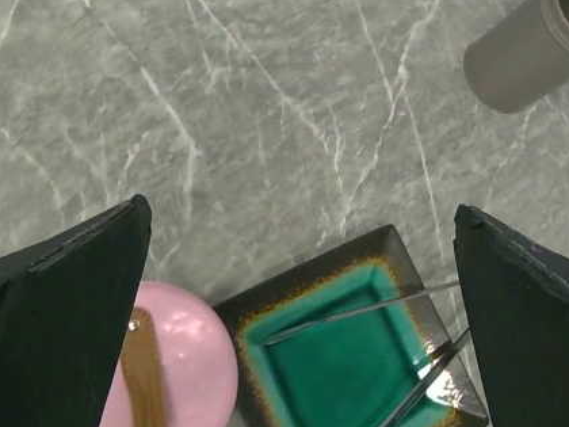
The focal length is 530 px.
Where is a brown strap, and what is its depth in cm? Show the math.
Location: (141, 363)
Edges: (128, 390), (163, 388)
Size in the image = sqrt((163 - 128)**2 + (390 - 388)**2) = 35 px
Real size ~ 1.7 cm
Depth = focal length * real size / size in the image = 530 * 1.7 / 35 = 25.7 cm
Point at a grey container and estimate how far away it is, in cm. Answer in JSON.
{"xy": [557, 53], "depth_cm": 54.3}
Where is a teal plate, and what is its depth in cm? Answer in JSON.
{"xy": [316, 388], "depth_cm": 45.7}
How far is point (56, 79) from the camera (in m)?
0.476
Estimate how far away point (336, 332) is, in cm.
48.0
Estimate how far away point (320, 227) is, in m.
0.520
